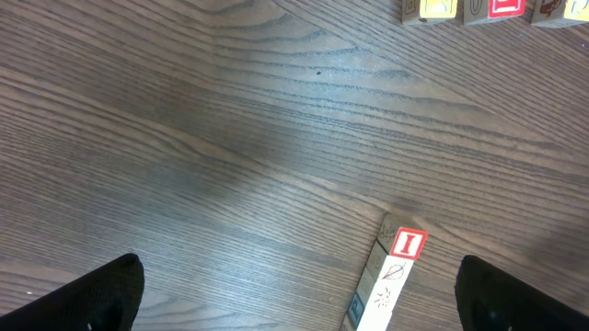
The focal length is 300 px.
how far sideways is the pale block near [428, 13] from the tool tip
0.100 m to the right or so.

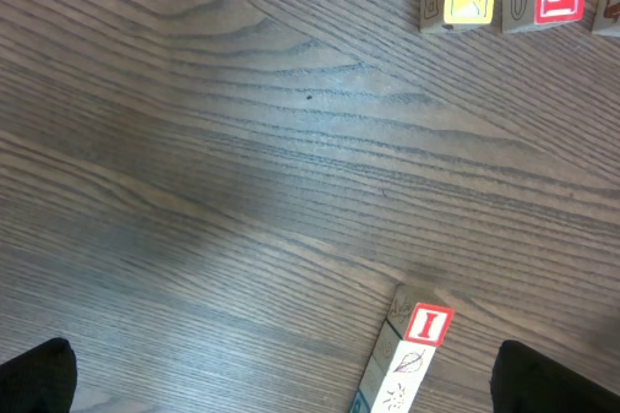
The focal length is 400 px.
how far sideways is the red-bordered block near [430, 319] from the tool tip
0.106 m to the right or so.

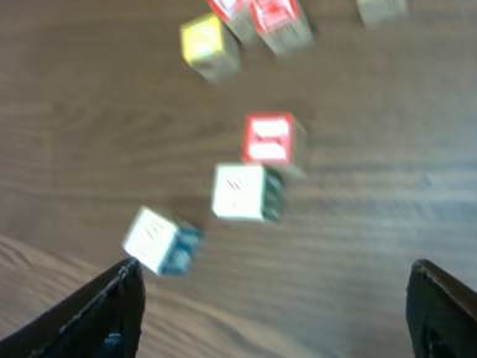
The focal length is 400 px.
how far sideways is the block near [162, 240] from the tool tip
0.068 m to the left or so.

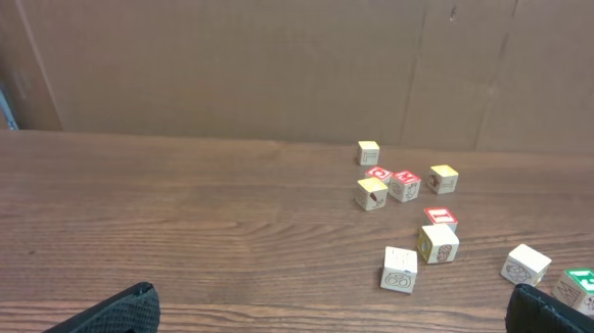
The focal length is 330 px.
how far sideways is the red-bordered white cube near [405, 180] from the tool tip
0.104 m to the right or so.

